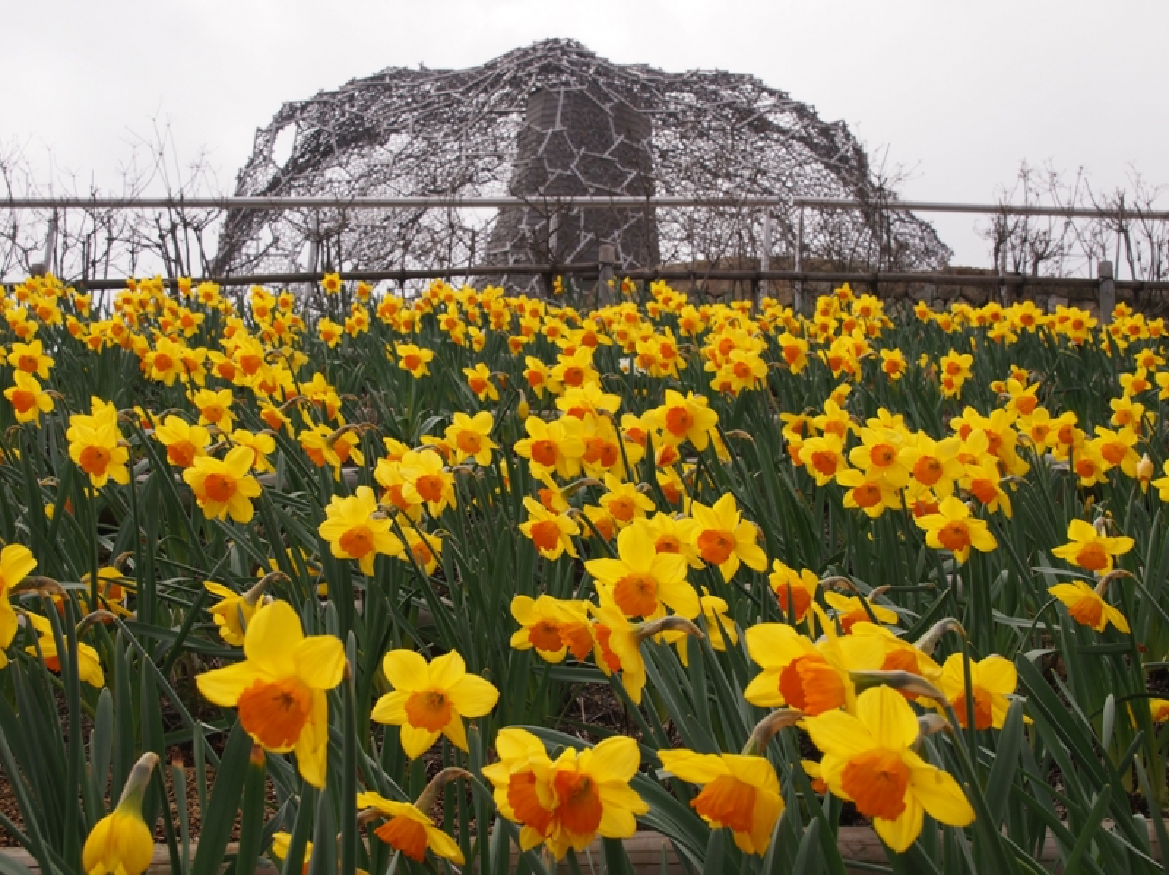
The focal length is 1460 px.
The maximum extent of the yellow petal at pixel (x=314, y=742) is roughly 4 centimeters.
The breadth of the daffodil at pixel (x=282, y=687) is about 8 centimeters.
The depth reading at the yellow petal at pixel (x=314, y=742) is 66 centimeters.
